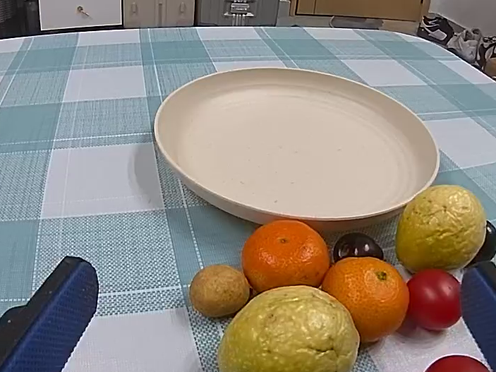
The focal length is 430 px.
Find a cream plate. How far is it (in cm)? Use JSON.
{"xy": [322, 150], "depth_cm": 37.2}
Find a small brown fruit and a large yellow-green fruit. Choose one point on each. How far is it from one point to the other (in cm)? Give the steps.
Small brown fruit: pixel (220, 290), depth ≈ 20.8 cm
Large yellow-green fruit: pixel (291, 347), depth ≈ 15.1 cm
Gap across the image ≈ 3.4 cm
Depth gap = 20.8 − 15.1 = 5.7 cm
Distance = √(gap across the image² + depth gap²) = √(3.4² + 5.7²) = 6.6 cm
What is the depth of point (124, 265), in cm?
24.2
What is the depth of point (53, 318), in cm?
8.0
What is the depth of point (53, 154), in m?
0.33
